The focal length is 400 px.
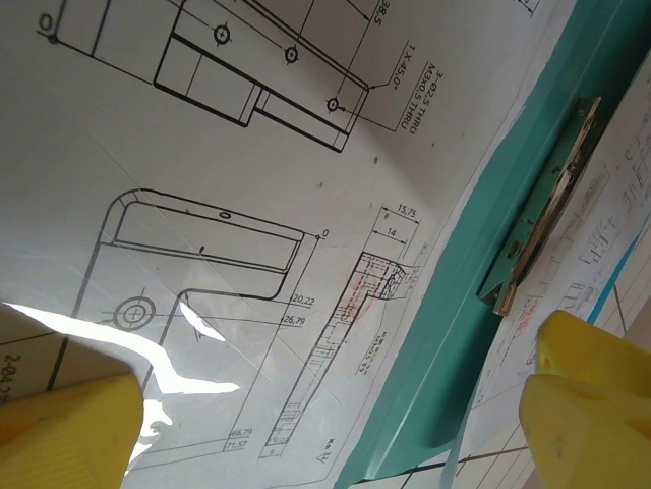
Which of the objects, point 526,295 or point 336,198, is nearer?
point 336,198

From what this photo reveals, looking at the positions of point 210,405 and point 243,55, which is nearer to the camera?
point 243,55

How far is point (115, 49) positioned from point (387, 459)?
0.21 meters

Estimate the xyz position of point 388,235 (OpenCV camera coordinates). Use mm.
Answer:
(20, -3, 125)

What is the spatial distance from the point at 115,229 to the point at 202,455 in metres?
0.08

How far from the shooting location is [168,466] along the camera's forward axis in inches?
4.32

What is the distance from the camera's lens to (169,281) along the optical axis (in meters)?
0.09

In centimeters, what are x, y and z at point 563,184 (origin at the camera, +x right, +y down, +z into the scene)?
(10.1, -2.6, 16.8)

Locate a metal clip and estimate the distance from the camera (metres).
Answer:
(539, 214), 0.168 metres

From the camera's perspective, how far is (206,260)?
0.294 feet

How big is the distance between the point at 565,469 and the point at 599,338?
10.0 centimetres

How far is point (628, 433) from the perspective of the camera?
6.4cm

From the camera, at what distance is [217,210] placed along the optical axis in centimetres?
8.6

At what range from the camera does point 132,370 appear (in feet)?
0.29

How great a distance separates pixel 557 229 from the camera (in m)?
0.18

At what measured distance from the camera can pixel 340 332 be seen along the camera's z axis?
131 millimetres

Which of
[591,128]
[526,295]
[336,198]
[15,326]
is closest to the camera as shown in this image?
[15,326]

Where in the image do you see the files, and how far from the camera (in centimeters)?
(255, 153), 8.6 centimeters

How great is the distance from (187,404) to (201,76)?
0.08m
